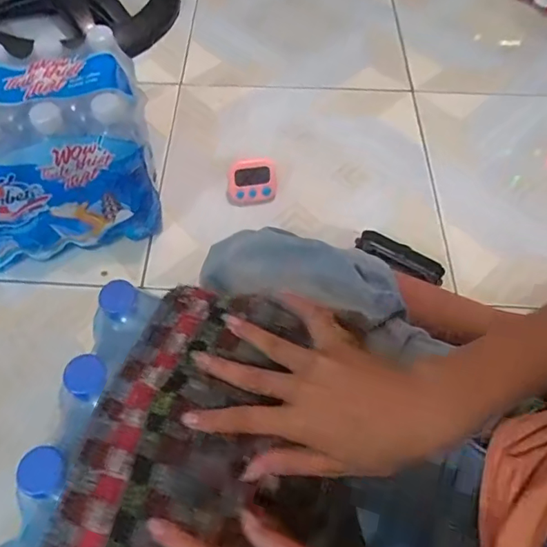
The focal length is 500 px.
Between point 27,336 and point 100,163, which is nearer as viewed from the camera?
point 100,163

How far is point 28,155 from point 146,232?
0.192 m

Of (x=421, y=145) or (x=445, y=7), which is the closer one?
(x=421, y=145)

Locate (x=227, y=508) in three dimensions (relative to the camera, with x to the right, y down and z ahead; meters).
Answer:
(-0.028, 0.140, 0.315)

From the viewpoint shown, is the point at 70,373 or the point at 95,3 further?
the point at 95,3

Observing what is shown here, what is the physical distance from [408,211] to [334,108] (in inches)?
8.93

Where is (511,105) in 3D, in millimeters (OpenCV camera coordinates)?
(397, -283, 840)

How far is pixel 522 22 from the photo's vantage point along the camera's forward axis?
106.2 cm

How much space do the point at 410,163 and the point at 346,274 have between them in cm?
32.4

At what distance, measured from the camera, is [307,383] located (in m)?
0.318

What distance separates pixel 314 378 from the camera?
1.040 feet

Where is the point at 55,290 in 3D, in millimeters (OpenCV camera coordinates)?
(-278, 21, 620)

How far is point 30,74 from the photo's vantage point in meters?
0.503

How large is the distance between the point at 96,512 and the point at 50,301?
36.7 cm

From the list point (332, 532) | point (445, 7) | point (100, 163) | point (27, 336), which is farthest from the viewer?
point (445, 7)

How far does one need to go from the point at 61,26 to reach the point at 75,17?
0.117 feet

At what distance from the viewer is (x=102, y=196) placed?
0.570 m

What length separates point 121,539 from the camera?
0.302 m

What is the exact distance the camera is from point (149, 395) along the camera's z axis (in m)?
0.341

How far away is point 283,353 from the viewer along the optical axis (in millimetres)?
345

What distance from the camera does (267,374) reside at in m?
0.345

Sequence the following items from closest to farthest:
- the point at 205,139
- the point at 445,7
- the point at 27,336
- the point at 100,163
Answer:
the point at 100,163 < the point at 27,336 < the point at 205,139 < the point at 445,7

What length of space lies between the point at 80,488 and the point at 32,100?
375 mm
